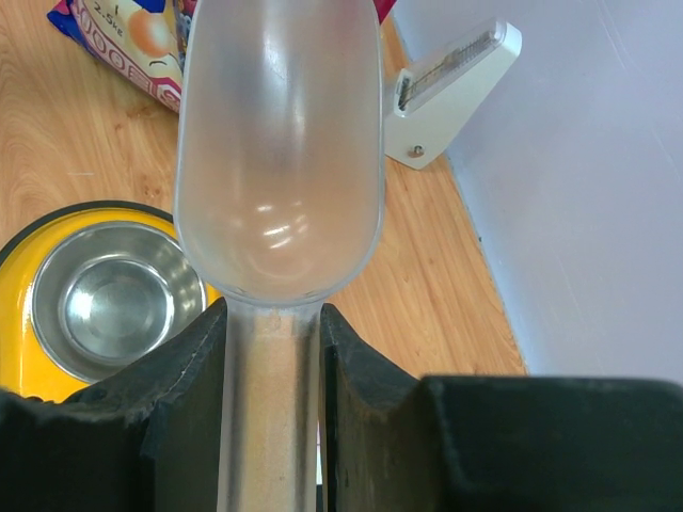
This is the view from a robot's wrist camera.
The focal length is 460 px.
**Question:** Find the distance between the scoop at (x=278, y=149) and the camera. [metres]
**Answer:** 0.130 metres

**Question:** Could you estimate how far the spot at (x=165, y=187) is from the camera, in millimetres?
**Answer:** 455 millimetres

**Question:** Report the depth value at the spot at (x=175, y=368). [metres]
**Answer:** 0.084 metres

